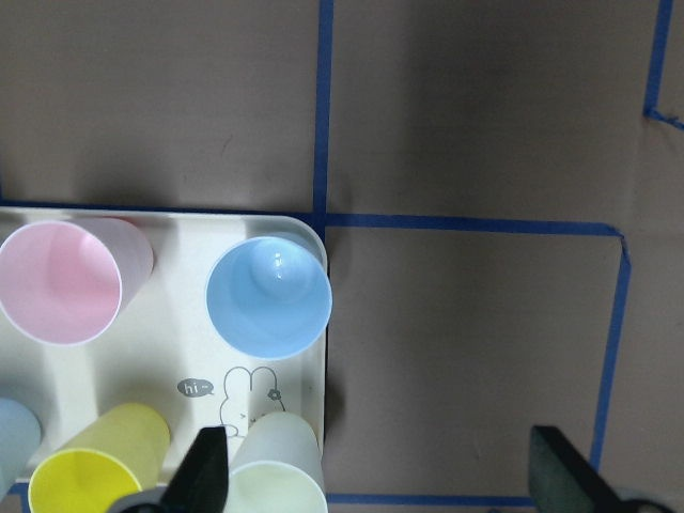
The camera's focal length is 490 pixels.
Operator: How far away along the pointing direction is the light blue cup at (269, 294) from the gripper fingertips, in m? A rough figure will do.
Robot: The approach depth from the fingertips to the light blue cup at (269, 294) is about 0.20 metres.
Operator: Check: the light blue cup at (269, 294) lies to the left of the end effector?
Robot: yep
